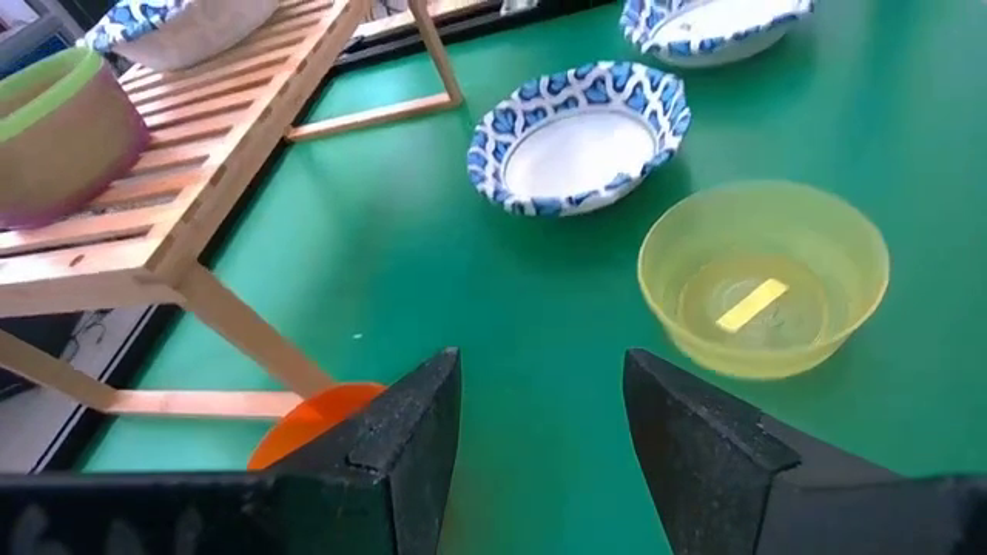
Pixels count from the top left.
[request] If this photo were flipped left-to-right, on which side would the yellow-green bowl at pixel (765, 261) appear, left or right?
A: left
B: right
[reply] A
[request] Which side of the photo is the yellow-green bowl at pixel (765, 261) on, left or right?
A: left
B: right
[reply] B
